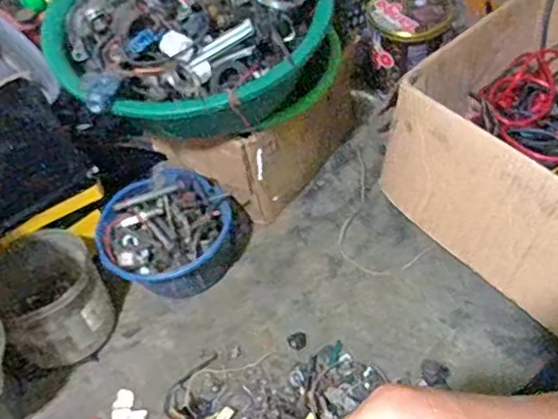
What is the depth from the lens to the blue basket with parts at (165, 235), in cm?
92.4
